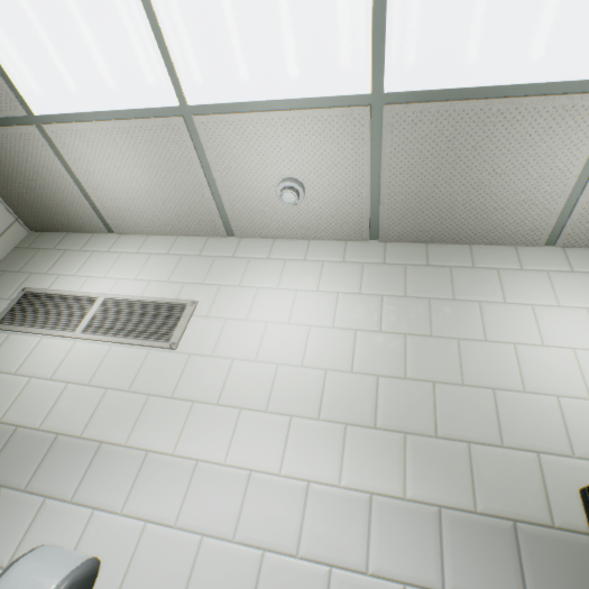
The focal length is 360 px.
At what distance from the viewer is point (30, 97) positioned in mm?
1992

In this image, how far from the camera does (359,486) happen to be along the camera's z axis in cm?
146

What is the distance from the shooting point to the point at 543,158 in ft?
5.55

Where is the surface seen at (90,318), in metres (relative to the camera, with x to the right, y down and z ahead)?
(-1.26, 0.14, 2.24)

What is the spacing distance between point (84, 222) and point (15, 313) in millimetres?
811

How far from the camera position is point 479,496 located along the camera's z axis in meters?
1.38

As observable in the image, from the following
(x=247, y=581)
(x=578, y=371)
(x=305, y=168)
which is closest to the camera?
(x=247, y=581)

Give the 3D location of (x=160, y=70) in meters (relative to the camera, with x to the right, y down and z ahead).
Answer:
(-0.66, -1.11, 1.73)

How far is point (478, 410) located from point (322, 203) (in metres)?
1.36

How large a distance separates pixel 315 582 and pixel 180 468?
696 mm

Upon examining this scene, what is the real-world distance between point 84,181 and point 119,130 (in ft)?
1.90

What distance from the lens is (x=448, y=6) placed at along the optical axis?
4.32 ft

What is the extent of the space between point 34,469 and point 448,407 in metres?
1.90

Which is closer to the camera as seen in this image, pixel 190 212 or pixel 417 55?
pixel 417 55

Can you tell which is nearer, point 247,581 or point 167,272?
point 247,581

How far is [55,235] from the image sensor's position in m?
2.90

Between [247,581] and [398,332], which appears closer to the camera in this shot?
[247,581]

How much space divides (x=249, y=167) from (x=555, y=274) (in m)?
1.81

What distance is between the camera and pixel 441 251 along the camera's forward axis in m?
2.18

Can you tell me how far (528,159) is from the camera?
5.61 feet

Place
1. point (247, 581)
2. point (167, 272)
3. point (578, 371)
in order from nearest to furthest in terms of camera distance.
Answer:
point (247, 581)
point (578, 371)
point (167, 272)

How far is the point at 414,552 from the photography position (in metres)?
1.31

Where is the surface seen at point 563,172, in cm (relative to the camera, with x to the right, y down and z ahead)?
(132, -60, 172)
